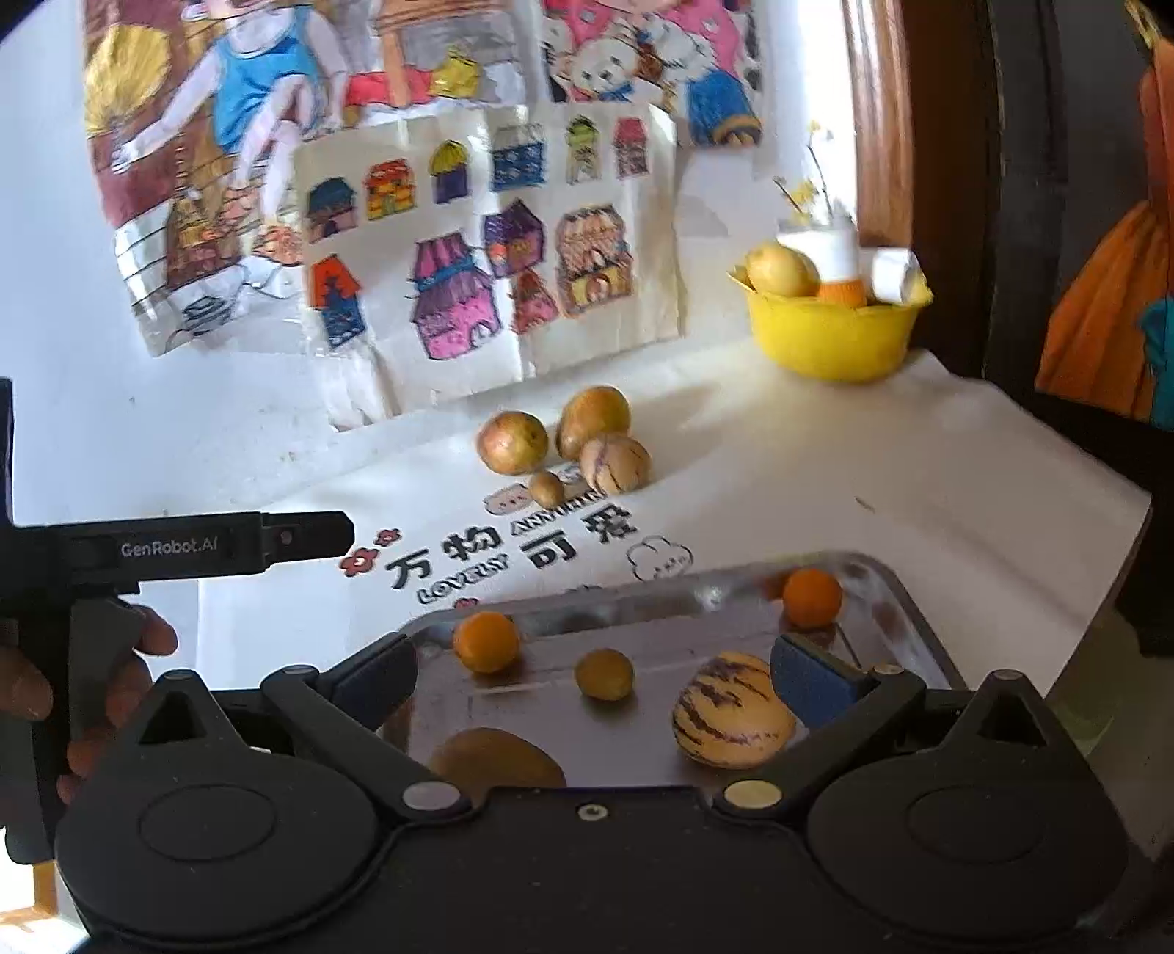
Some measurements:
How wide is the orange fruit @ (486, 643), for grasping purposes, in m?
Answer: Close to 0.036 meters.
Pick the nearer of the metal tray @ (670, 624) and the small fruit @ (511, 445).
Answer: It looks like the metal tray is nearer.
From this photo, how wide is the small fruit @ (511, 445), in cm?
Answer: I'd estimate 5.7 centimeters.
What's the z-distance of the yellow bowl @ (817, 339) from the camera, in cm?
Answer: 46.5 centimeters, roughly.
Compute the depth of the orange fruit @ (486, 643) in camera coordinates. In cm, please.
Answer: I'd say 28.3 centimeters.
